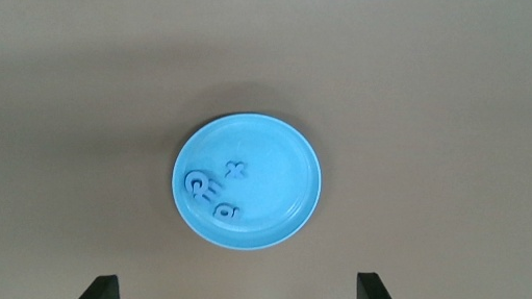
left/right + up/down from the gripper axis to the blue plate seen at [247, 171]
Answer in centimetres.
left by 1.0 centimeters; down by 3.5 centimeters

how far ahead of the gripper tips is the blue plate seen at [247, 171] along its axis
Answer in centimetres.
38.0 centimeters

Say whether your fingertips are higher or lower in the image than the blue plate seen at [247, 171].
lower

